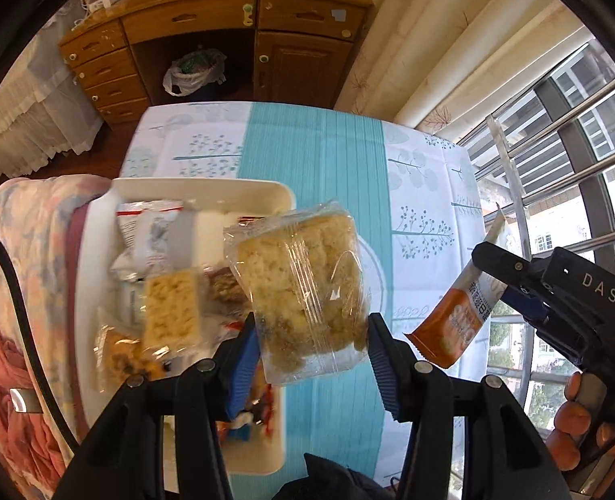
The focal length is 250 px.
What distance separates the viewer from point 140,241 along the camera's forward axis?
0.230 meters

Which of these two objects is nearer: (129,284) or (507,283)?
(507,283)

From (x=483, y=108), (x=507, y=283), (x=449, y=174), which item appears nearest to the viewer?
(x=507, y=283)

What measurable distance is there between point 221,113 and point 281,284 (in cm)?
36.4

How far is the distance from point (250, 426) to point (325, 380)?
11.6 cm

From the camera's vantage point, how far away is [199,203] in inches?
11.45

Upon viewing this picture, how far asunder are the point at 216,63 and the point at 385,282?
1221 mm

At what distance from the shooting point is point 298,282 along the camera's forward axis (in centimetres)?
10.8

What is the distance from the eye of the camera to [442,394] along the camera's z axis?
0.058m

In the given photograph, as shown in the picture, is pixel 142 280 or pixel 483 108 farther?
pixel 483 108

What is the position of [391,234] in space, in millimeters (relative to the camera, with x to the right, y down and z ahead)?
(125, -23, 353)

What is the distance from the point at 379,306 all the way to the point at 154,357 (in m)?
0.288

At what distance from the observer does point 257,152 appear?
34.3 centimetres

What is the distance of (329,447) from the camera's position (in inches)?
10.70

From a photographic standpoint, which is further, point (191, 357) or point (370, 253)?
point (370, 253)

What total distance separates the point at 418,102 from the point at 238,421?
0.554 m

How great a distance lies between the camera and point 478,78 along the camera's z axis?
24.1 centimetres

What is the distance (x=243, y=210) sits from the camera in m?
0.312

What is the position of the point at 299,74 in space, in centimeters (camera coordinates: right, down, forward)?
(-3.3, -67.5, 78.2)

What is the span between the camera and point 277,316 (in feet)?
0.350

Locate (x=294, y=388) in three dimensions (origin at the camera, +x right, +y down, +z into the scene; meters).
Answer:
(-0.017, 0.178, 0.285)

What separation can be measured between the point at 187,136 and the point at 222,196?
6.23 inches

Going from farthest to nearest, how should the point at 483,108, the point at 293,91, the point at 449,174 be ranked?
the point at 293,91 → the point at 449,174 → the point at 483,108
